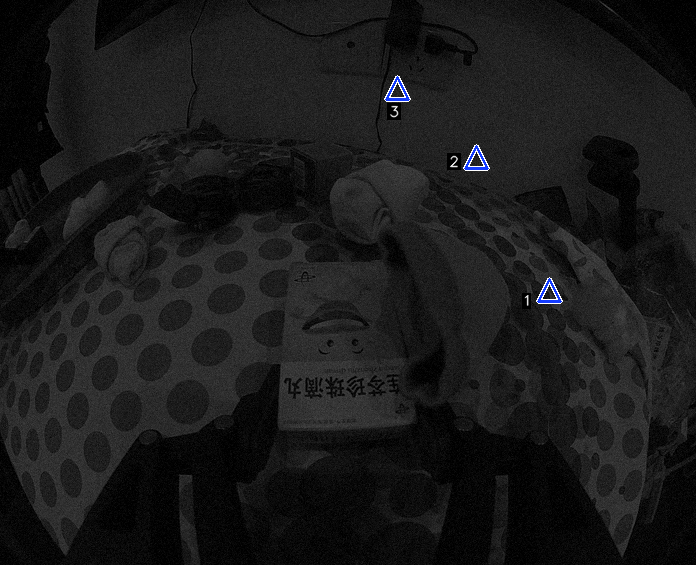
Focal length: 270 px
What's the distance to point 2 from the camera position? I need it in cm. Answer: 28.3
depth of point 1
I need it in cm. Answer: 18.4
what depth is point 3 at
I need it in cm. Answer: 25.3
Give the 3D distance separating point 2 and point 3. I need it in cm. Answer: 13.7
